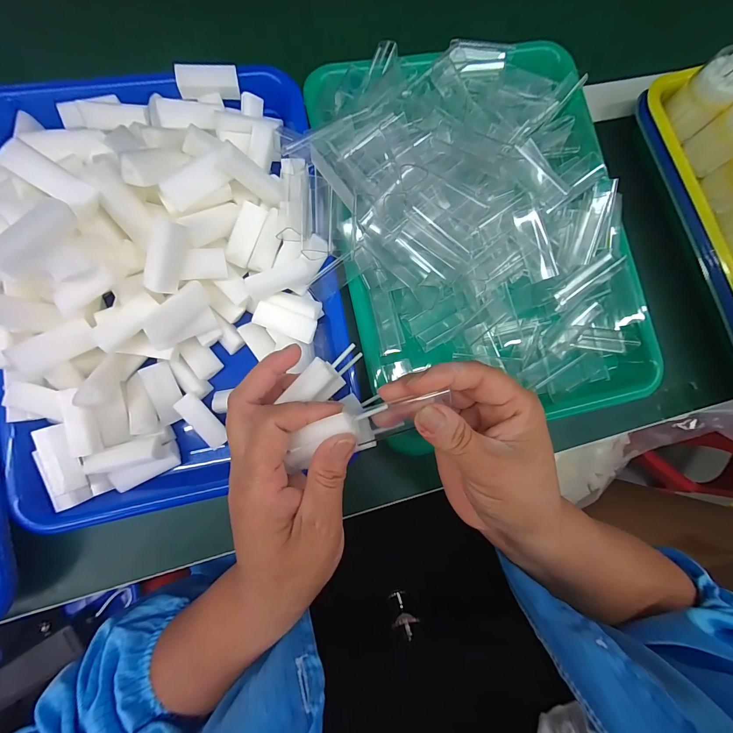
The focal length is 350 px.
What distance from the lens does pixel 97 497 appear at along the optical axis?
0.25 meters

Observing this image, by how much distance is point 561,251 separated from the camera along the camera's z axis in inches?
11.55

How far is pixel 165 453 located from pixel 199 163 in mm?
202

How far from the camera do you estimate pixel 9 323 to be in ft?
0.72

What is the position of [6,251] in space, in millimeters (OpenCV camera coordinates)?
(-185, -59, 177)

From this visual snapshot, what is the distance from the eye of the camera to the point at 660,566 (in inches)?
10.38

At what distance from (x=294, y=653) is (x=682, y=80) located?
1.734 ft

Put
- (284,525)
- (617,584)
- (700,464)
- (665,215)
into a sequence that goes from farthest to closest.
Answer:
(700,464) > (665,215) > (617,584) > (284,525)

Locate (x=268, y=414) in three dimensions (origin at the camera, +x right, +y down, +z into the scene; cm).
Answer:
(-4.8, 2.4, 16.9)

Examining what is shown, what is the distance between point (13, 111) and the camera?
26.5 centimetres

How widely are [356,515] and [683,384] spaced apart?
1.082 feet

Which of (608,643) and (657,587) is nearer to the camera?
(608,643)

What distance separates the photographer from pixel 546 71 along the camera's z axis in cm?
31.9

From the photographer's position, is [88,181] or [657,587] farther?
[657,587]

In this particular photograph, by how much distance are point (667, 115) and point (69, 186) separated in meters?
0.47

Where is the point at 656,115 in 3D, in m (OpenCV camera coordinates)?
(0.261, -0.225, 0.310)

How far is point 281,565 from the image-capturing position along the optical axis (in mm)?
166

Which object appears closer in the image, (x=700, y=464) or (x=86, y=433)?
(x=86, y=433)

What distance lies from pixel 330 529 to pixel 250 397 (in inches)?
3.19

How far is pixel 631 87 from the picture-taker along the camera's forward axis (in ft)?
1.13

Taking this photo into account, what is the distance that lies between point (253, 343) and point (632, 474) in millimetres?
1307

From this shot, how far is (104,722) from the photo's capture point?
0.20 m

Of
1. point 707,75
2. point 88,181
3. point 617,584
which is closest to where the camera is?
point 88,181
